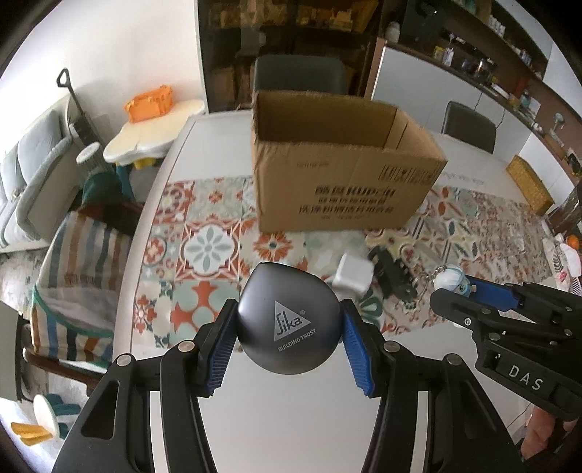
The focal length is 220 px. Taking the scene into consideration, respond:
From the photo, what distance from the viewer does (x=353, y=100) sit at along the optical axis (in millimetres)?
272

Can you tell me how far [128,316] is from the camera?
0.235 m

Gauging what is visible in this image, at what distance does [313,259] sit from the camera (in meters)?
0.300

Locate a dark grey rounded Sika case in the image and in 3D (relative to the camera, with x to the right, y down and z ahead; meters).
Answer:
[287,323], at (-0.001, 0.034, 0.096)

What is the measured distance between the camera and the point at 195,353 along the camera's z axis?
0.242ft

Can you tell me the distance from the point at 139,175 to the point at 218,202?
5.148 ft

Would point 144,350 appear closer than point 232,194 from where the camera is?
Yes

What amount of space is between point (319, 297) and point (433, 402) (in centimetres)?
7.0

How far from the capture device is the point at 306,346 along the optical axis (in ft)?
0.312

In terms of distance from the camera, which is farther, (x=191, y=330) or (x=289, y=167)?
(x=191, y=330)

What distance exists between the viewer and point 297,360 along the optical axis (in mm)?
95

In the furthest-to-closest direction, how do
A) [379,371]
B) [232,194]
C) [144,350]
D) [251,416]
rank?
[232,194]
[144,350]
[251,416]
[379,371]

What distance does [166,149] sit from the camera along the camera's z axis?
2.929 feet

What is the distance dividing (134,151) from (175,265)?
980mm

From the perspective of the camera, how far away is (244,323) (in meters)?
0.100

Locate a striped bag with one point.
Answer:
[76, 269]

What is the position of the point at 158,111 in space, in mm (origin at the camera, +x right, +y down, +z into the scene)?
(-785, -818, 988)

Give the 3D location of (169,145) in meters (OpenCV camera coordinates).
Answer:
(-0.573, -0.489, 0.881)

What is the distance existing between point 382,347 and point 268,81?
90.0 centimetres
